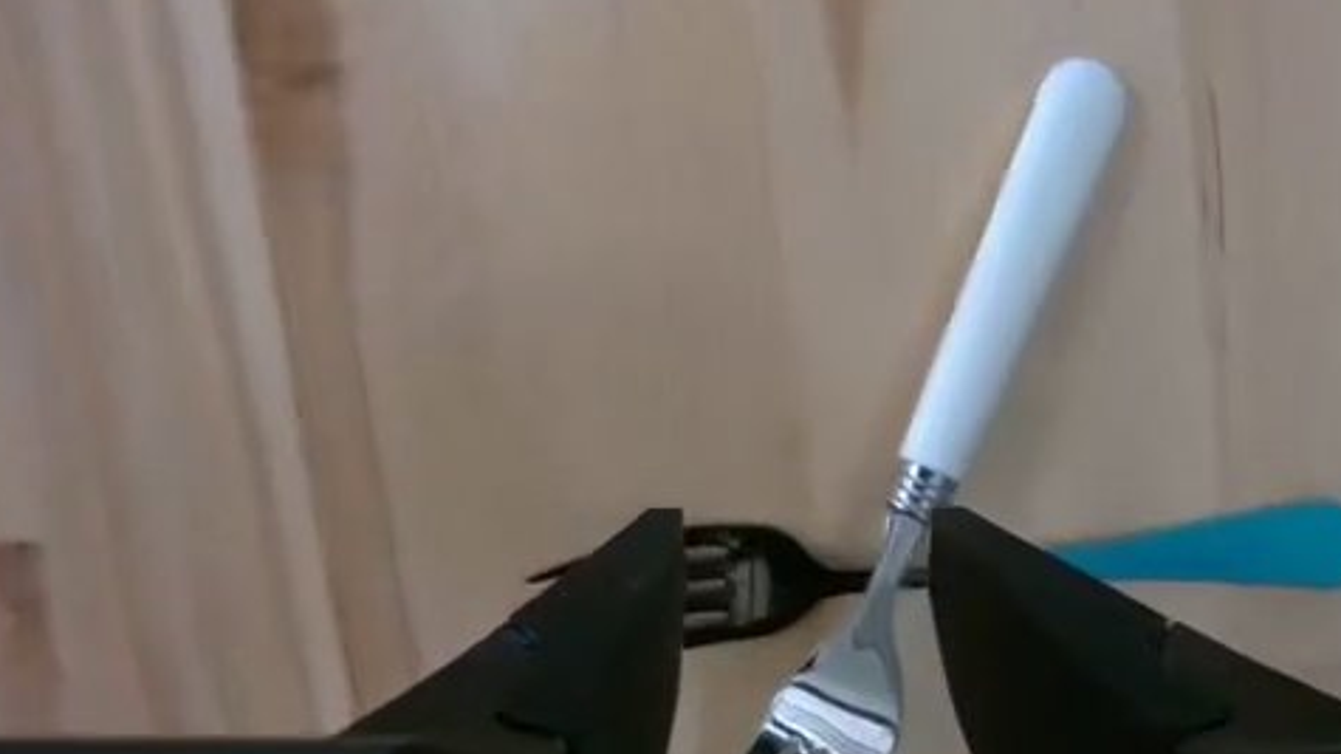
What is the true length of the handle seen at (x=1077, y=117), not its size in pixels (meters)? -> It comes to about 0.086 meters.
